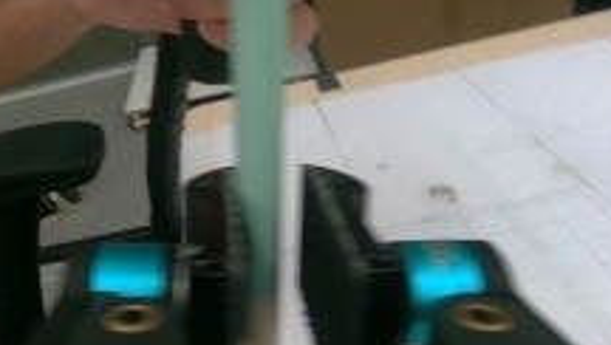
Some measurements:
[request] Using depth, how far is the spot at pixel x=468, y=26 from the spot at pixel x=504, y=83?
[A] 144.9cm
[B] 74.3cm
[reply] A
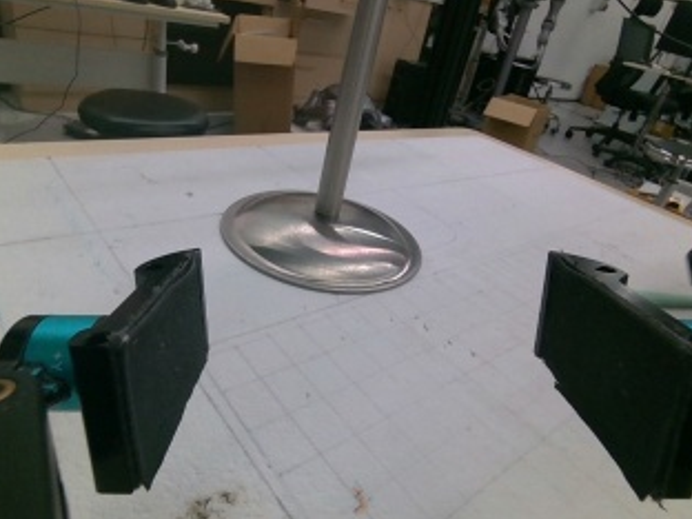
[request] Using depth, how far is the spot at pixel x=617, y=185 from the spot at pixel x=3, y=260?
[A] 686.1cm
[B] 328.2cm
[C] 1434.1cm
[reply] B
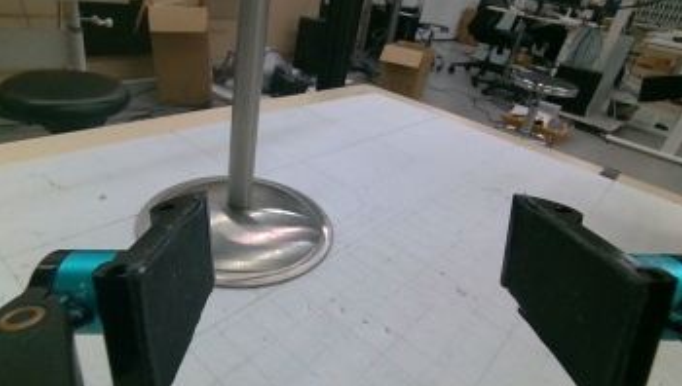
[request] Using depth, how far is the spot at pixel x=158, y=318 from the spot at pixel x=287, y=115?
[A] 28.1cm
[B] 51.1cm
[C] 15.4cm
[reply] B
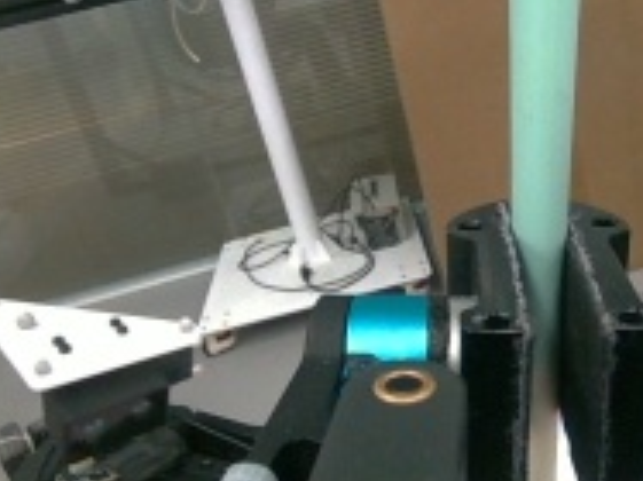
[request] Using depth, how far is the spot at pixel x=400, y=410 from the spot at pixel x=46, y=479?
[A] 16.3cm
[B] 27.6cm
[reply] B
